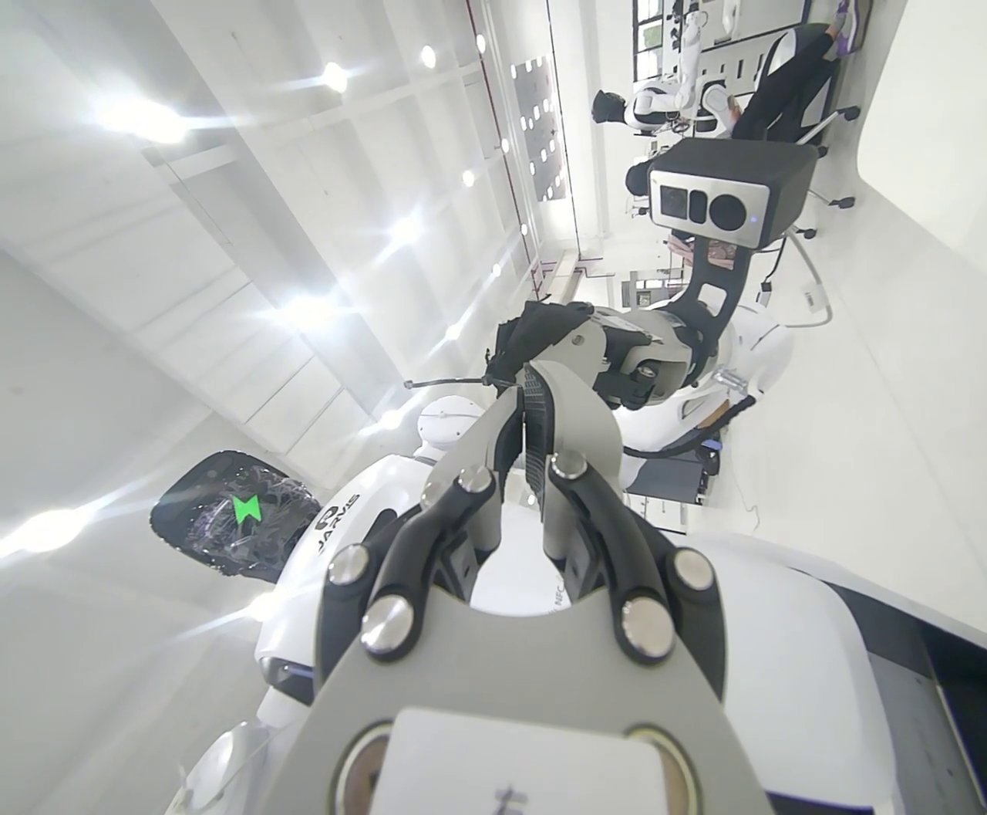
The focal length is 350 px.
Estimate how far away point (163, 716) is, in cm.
236.9
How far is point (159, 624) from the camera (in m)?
2.311
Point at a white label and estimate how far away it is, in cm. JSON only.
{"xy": [447, 762], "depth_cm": 4.7}
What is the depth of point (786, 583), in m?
0.298
